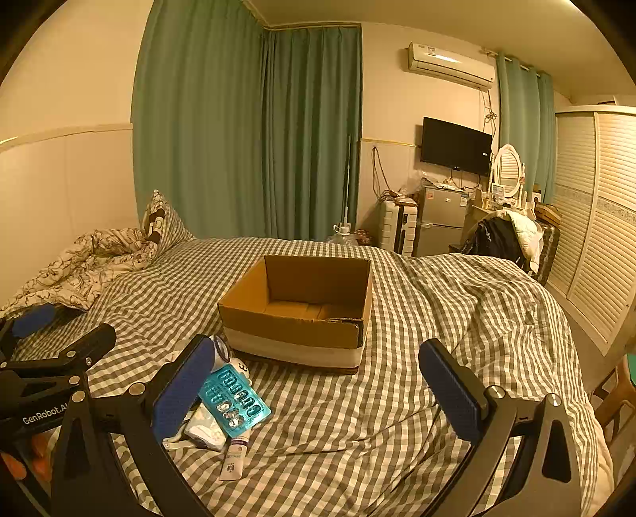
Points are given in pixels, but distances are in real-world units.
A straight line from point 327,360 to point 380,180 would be 2.062 metres long.
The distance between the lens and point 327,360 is 0.331 metres.
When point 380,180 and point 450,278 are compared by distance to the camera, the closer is point 450,278.
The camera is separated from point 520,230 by 0.961 metres.
